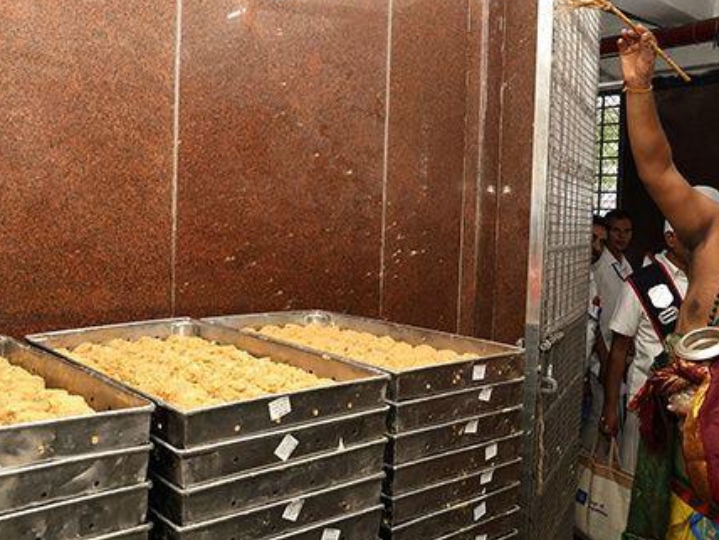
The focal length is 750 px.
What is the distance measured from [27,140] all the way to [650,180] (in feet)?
7.26

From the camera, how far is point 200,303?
2.78 meters

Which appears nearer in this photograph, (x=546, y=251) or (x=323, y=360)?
(x=323, y=360)

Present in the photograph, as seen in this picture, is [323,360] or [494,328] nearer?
[323,360]

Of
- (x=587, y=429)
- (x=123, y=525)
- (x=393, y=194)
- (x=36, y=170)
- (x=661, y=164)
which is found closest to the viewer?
(x=123, y=525)

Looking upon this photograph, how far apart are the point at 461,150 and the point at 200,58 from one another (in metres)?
1.57

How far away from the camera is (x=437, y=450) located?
2.13 metres

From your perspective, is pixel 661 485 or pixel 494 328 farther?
pixel 494 328

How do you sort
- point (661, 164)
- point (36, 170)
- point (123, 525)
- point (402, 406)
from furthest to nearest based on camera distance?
1. point (661, 164)
2. point (36, 170)
3. point (402, 406)
4. point (123, 525)

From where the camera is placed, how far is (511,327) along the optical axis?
3868 mm

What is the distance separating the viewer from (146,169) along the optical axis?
2.60m

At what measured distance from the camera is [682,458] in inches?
106

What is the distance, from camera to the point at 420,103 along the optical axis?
11.7 ft

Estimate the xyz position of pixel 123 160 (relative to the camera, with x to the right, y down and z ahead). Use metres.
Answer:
(-0.80, -0.37, 2.54)

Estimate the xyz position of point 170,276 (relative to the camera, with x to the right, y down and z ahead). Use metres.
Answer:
(-0.68, 0.02, 2.69)

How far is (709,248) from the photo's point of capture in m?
2.82

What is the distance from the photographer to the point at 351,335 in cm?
266

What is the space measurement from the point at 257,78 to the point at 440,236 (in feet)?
4.27

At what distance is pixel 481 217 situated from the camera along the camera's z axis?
3886mm

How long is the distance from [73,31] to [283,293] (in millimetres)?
1234

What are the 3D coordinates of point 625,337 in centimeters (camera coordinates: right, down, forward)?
(150, 38, 417)

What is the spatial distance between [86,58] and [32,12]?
20 centimetres

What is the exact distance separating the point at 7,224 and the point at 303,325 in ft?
3.55
